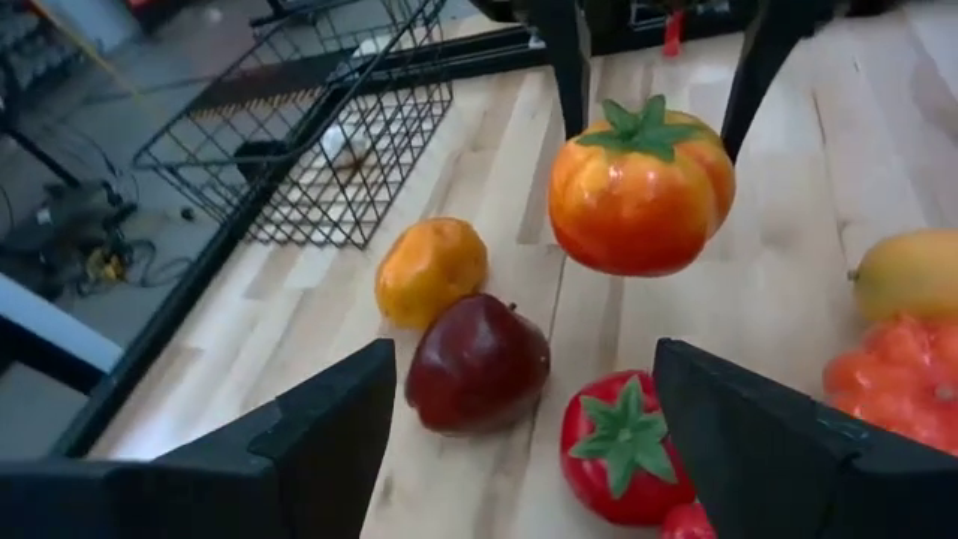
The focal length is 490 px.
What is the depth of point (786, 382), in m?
0.261
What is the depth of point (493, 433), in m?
0.295
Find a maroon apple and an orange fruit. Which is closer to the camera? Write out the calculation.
Maroon apple: at (479, 361), depth ≈ 25.3 cm
Orange fruit: at (431, 270), depth ≈ 32.3 cm
Depths: 25.3 < 32.3
Closer to the camera: maroon apple
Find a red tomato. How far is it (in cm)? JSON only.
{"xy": [626, 448], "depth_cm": 20.5}
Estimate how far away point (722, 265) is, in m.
0.320
